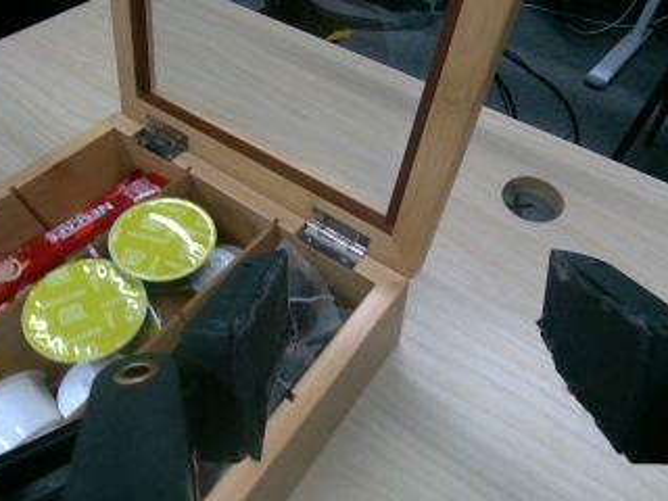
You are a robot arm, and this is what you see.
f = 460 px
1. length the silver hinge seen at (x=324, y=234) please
3.7 centimeters
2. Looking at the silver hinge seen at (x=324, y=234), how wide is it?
1.8 centimeters
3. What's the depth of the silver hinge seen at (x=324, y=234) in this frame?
24.6 centimeters
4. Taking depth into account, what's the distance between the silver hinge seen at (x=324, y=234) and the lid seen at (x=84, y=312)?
12.3 centimeters
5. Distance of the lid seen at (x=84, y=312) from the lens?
21.9 centimeters
